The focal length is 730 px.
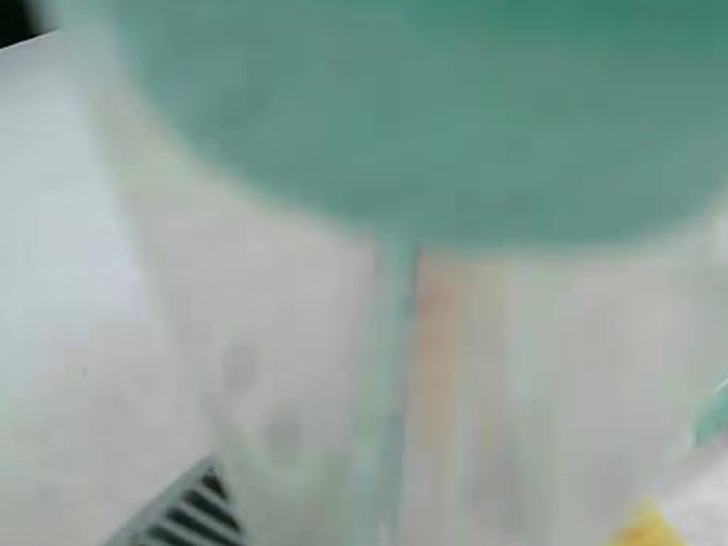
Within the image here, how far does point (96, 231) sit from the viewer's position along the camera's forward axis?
29.9cm

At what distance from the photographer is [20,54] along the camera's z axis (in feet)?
1.262

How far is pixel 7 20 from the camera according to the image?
1.779 feet

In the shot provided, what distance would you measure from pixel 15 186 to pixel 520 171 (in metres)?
0.239

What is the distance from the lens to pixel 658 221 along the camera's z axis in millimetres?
185

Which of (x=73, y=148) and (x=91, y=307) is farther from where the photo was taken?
(x=73, y=148)

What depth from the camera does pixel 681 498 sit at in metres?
0.184

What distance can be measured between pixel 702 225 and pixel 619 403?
56 millimetres

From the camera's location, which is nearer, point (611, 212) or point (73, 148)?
point (611, 212)

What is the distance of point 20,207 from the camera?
31.3 centimetres

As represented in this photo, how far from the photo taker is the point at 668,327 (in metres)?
0.173

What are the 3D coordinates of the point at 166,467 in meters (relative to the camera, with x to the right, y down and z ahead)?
(-0.060, 0.060, 0.227)

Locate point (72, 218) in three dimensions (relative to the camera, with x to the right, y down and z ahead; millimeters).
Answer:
(-120, -22, 305)

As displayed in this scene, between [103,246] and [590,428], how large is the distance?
20.7 cm

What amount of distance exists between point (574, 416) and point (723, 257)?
62 mm

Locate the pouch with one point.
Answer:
[473,73]

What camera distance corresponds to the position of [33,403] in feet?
0.821

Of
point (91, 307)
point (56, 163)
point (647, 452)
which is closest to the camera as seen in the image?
point (647, 452)
